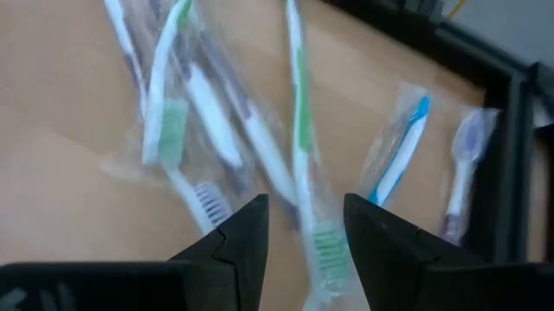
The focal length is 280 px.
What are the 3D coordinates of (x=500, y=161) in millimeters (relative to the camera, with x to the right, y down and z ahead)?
(130, 3, 162)

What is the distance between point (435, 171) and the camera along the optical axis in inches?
6.61

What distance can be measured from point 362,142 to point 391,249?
4.01 inches

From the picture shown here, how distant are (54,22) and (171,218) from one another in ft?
0.40

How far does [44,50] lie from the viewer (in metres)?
0.14

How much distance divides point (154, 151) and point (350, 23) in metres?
0.15

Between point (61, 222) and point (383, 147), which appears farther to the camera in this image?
point (383, 147)

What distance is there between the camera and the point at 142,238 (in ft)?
0.40

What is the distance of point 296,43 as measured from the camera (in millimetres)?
169

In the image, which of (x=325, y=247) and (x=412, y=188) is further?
(x=412, y=188)

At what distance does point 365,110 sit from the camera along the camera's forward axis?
17.1 cm

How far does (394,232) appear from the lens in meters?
0.07

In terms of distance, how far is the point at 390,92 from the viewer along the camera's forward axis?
0.591 feet

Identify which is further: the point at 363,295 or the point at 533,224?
the point at 533,224

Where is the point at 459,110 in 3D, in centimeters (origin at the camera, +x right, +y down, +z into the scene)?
(12.2, -3.1, 18.8)

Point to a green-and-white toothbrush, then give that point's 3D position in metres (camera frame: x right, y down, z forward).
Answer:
(301, 130), at (0.013, -0.014, 0.152)

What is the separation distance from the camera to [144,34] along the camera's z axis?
152 millimetres
